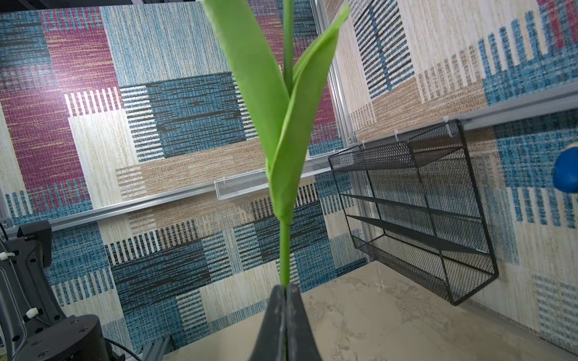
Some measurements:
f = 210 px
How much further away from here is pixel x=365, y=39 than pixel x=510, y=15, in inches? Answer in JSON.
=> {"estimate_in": 10.8}
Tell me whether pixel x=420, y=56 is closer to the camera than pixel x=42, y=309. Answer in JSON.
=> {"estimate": false}
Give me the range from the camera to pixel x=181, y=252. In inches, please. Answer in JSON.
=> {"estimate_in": 25.6}
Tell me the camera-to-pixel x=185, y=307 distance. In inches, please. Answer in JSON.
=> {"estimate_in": 25.7}
